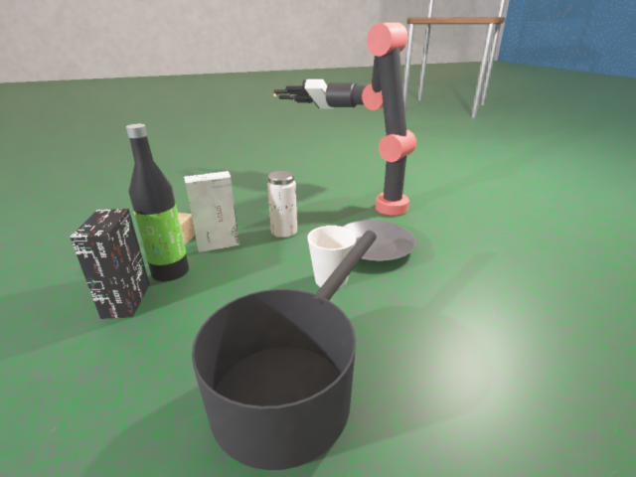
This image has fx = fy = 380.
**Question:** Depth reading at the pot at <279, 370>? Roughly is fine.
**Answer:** ~57cm

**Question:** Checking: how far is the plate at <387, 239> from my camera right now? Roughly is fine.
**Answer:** ~91cm

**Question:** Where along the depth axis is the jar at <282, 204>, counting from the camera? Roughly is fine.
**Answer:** ~88cm

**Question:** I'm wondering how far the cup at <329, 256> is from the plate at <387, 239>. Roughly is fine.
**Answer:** ~25cm

